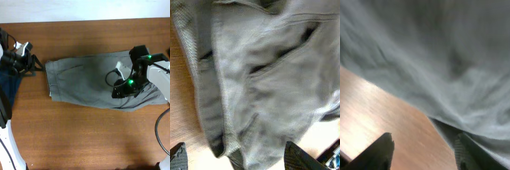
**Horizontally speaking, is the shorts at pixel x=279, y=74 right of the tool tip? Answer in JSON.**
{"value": true}

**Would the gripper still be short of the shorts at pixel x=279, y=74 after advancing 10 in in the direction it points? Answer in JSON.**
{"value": false}

